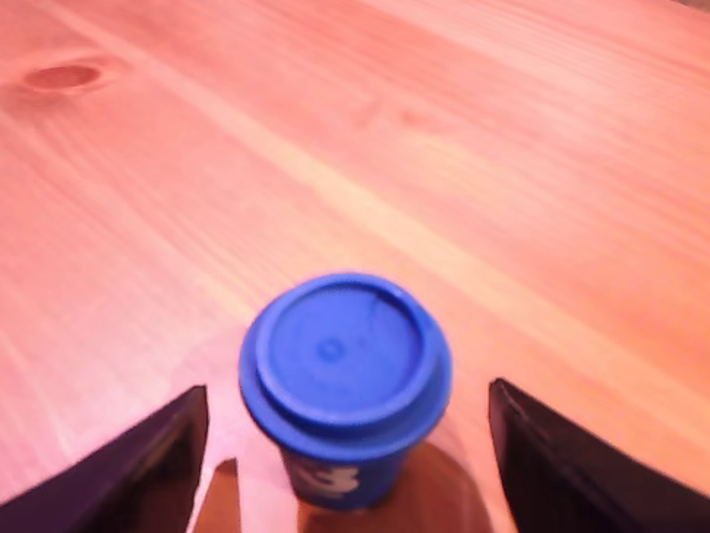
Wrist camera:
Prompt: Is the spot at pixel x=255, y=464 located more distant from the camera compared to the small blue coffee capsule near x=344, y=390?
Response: Yep

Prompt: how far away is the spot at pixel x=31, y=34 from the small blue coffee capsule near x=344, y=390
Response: 22.7 centimeters

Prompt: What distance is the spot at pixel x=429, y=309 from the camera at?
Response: 16.9 centimeters

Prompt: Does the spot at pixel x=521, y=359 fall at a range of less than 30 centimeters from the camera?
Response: Yep

